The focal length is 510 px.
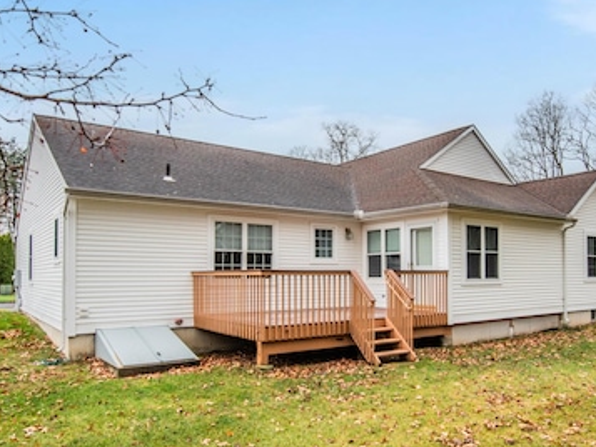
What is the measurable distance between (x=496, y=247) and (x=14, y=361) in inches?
420

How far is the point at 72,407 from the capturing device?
6.80 metres

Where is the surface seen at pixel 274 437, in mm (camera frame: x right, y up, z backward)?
(-239, -2352, -5550)

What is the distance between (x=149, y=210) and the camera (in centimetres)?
1094

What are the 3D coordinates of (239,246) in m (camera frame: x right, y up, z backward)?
(-1.32, -0.53, -11.99)

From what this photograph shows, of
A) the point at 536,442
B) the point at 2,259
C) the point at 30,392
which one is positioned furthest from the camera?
the point at 2,259

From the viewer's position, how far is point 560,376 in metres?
8.07

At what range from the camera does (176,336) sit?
35.2ft

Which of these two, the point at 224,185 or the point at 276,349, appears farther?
the point at 224,185

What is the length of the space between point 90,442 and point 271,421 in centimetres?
196

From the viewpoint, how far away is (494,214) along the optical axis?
11933 mm

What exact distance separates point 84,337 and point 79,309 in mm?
555

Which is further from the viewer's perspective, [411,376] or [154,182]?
[154,182]

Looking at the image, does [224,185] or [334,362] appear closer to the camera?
[334,362]

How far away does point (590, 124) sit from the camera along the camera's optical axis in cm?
2923

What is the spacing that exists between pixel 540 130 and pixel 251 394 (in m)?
29.3

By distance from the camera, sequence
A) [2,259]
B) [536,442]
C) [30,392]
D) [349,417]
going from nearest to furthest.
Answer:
[536,442] < [349,417] < [30,392] < [2,259]

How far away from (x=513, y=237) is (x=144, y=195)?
29.5 feet

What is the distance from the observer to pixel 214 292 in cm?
1059

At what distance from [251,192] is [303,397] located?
20.8 feet

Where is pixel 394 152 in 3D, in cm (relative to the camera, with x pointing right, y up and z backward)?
(306, 221, -1566)

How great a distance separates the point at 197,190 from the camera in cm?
1157

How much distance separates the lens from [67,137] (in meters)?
11.9
